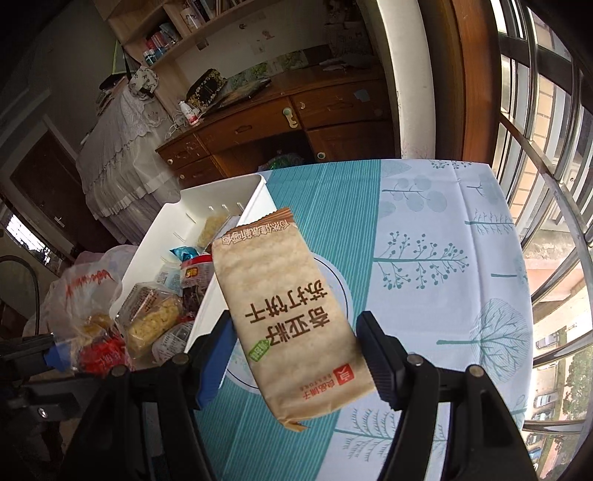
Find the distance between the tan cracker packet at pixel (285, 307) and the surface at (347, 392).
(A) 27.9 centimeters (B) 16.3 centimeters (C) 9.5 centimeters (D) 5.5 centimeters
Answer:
(D) 5.5 centimeters
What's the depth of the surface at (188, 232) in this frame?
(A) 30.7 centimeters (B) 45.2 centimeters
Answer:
(B) 45.2 centimeters
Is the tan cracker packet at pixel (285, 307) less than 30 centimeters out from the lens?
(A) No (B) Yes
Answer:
(B) Yes
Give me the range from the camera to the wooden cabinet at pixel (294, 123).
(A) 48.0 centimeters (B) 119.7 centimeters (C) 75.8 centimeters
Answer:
(C) 75.8 centimeters
